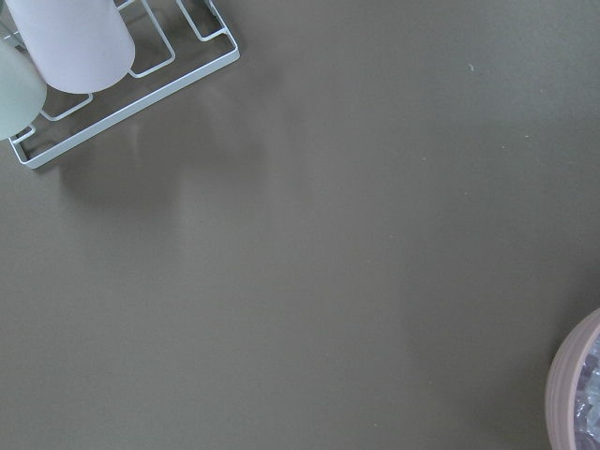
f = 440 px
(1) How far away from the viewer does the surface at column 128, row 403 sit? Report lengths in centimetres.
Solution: 36.6
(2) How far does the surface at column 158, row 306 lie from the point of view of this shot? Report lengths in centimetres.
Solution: 38.1
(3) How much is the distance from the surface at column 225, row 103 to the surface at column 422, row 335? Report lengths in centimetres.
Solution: 27.8
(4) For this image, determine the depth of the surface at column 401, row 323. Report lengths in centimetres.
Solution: 37.5
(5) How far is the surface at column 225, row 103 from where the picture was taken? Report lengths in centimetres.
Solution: 41.7
